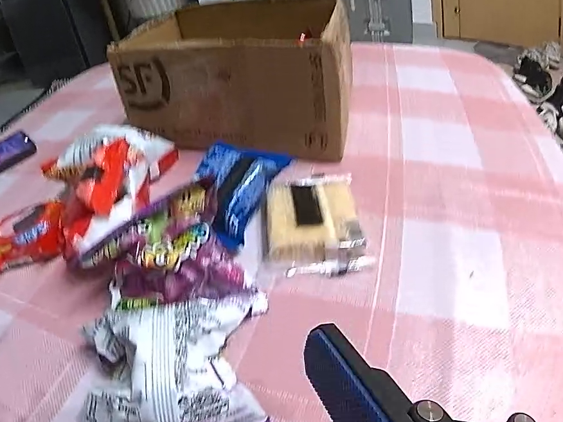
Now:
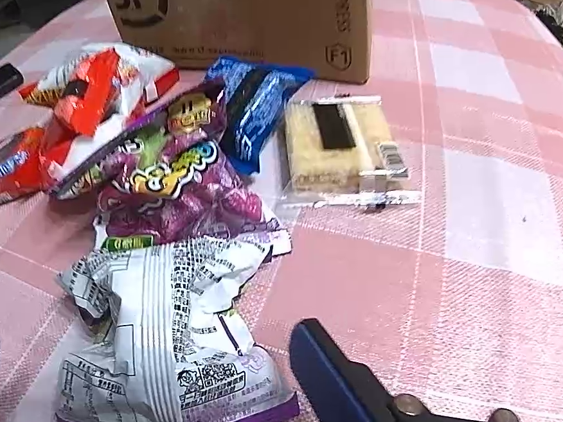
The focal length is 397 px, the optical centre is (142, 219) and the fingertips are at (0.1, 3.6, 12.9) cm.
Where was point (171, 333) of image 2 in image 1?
[173, 371]
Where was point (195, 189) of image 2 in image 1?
[191, 263]
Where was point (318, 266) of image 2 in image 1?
[289, 321]
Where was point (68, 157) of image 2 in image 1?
[88, 232]
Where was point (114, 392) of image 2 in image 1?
[130, 413]
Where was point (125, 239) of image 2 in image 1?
[135, 300]
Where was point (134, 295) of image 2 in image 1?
[145, 342]
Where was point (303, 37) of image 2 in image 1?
[285, 124]
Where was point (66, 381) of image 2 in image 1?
[90, 408]
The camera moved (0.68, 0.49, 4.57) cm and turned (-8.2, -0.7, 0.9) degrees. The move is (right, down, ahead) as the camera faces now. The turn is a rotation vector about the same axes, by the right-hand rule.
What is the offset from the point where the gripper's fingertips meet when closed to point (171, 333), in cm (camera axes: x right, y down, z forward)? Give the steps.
Same point in image 1: (173, 371)
Lens distortion: too large to triangulate
Depth by eye ≈ 11.2 cm
Right of the camera = (x - centre x) * depth / focal length = (171 - 142) * 11.2 / 397 = 0.8 cm
Down from the camera = (y - centre y) * depth / focal length = (333 - 219) * 11.2 / 397 = 3.2 cm
From the fingertips = (right, down, depth) - fingertips = (0.8, 3.2, 11.2) - (0.1, 3.6, 12.9) = (0.7, -0.4, -1.7) cm
Between the fingers? yes
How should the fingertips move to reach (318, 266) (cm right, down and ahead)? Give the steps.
Same point in image 1: (289, 321)
Lens distortion: significant, but it mostly cancels in the depth
Corrected for the turn = (289, 321) rotated by (8.2, 0.7, -0.9) degrees = (292, 260)
Parallax in x = 292 - 318 = -26 px
Pixels from centre = 292 - 142 = 150 px
Depth = (focal length * move right - pixels from centre * move ahead) / parallax = (397 * 0.68 - 150 * 4.57) / (-26) = (269.96 - 685.5) / (-26) = -415.54 / (-26) = 16.0 cm
Right of the camera ≈ 7.7 cm
Down from the camera ≈ 2.1 cm
From the fingertips = (right, down, depth) - fingertips = (7.7, 2.1, 16.0) - (0.1, 3.6, 12.9) = (7.6, -1.5, 3.1) cm
Between the fingers? no
